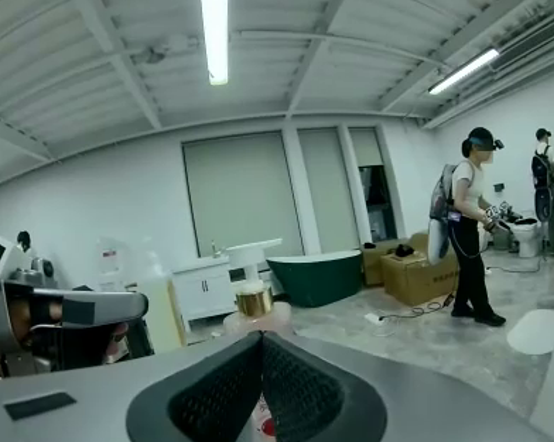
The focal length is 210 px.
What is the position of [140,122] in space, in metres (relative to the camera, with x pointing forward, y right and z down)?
(2.581, -1.927, -1.443)

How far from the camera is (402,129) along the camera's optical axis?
3676 mm

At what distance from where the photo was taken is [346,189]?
3.542 metres

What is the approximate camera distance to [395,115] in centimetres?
345.5

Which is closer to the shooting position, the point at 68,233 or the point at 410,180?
the point at 68,233

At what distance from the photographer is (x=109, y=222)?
2.571m

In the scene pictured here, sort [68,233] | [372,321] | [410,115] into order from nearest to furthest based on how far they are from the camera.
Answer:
[372,321], [68,233], [410,115]

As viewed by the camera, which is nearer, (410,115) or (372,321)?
(372,321)

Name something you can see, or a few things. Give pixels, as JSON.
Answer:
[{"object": "bottle", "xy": [253, 301]}]

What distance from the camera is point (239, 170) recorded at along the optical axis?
3.177 meters

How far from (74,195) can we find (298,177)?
349.6 cm

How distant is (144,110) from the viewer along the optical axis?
86.24 inches

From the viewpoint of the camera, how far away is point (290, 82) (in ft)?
8.747

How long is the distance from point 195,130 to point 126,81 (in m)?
1.403

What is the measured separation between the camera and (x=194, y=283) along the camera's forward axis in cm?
229.6

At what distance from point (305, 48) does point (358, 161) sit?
2152 mm

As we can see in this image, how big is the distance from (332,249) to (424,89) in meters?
3.167

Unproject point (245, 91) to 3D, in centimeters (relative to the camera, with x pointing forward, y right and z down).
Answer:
(264.9, -41.4, -177.5)
